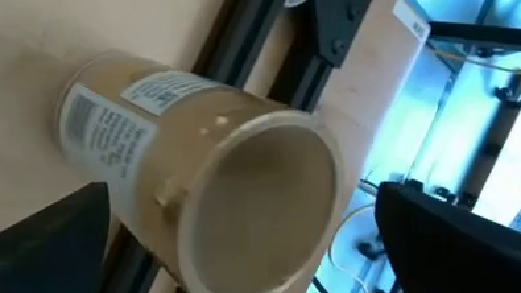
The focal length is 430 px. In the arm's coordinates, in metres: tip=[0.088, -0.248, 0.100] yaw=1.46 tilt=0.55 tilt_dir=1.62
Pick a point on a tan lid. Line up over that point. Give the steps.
Tan lid: at (193, 193)
Going straight down, the gripper lands at: (104, 120)
Offset right in the image ≈ -0.015 m (measured parallel to the ground, though from here the point appears right of the landing spot)
Offset up in the image ≈ 0.008 m (measured parallel to the ground, though from here the point appears below the landing spot)
Image right, in the arm's axes = (cos(yaw), sin(yaw)) = (cos(1.46), sin(1.46)) = (0.111, 0.994)
Image up, in the arm's axes = (-sin(yaw), cos(yaw)) = (-0.994, 0.111)
Move = offset right × image right + offset up × image up = -0.015 × (0.111, 0.994) + 0.008 × (-0.994, 0.111) = (-0.010, -0.014) m
Target = tip + move = (0.088, -0.248) + (-0.010, -0.014) = (0.078, -0.262) m
Length of the move = √((-0.010)² + (-0.014)²) = 0.017 m
Already lined up (within 0.02 m)? 0.017 < 0.02, so yes
